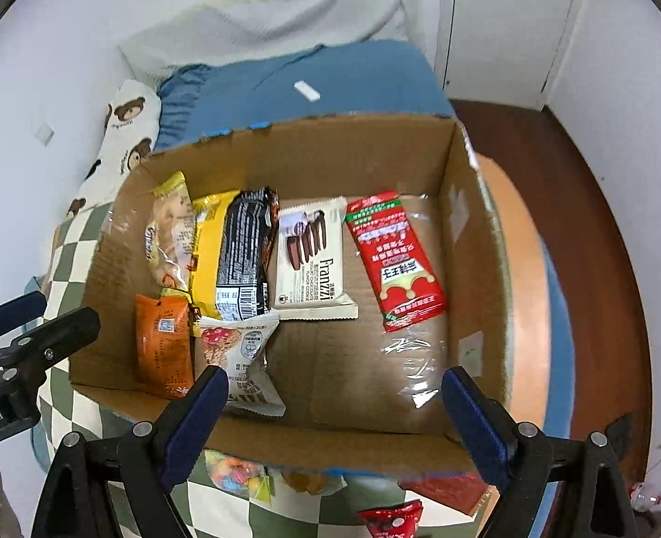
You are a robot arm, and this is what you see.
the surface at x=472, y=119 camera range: 143.1 cm.
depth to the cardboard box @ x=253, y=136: 23.2 cm.
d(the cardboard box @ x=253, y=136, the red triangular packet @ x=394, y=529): 37.6 cm.
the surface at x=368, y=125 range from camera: 21.7 cm.
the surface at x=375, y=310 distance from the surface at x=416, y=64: 122.4 cm.
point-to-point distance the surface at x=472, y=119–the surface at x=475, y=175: 171.8 cm.
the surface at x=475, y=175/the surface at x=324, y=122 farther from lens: The surface at x=324, y=122.
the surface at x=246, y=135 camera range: 23.2 cm.
